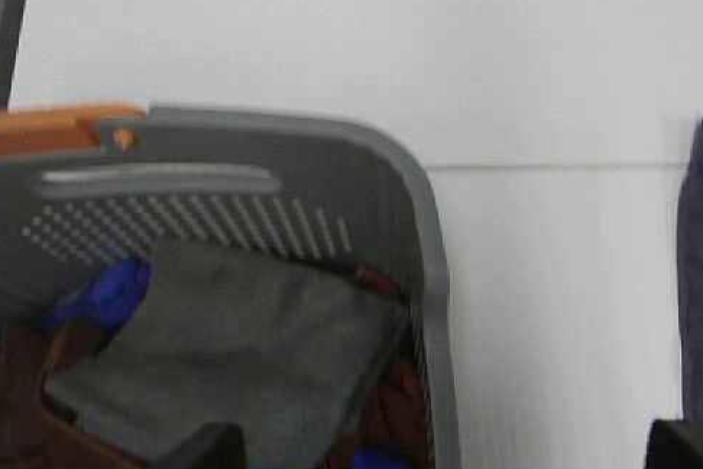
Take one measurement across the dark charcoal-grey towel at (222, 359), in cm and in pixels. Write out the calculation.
True size ~ 14.7 cm
Edge pixels: (132, 319), (358, 420)
Size in the image = sqrt((358 - 132)**2 + (420 - 319)**2) = 248 px
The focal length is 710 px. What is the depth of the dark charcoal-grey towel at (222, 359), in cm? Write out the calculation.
Distance = focal length * true size / size in the image = 710 * 14.7 / 248 = 42.1 cm
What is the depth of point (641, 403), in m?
0.465
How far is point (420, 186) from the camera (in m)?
0.304
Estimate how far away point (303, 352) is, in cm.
40.3
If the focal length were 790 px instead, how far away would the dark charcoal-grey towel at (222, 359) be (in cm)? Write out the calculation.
Distance = focal length * true size / size in the image = 790 * 14.7 / 248 = 46.8 cm
